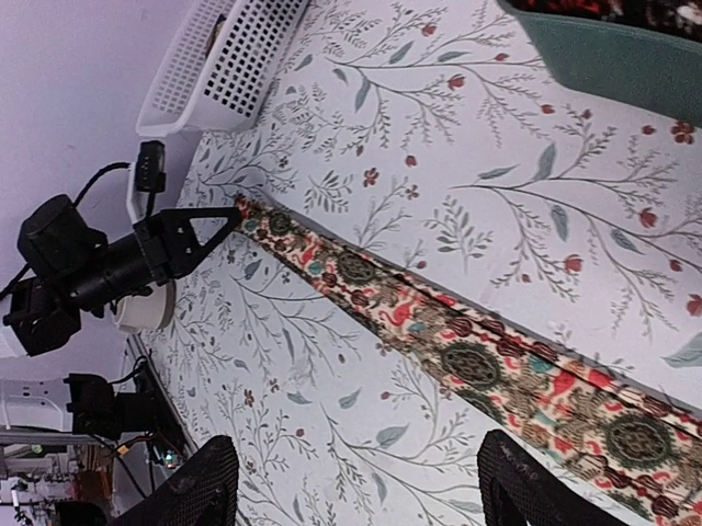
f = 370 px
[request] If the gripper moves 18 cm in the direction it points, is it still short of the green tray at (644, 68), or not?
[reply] No.
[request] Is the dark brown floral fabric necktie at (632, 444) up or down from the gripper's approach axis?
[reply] Down.
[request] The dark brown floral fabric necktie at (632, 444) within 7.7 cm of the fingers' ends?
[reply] No.
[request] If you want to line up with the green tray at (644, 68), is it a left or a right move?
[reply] right
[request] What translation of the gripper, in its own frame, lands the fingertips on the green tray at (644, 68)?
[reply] Right by 14.2 cm, up by 11.8 cm and forward by 9.3 cm.
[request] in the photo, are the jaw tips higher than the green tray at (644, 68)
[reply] No.
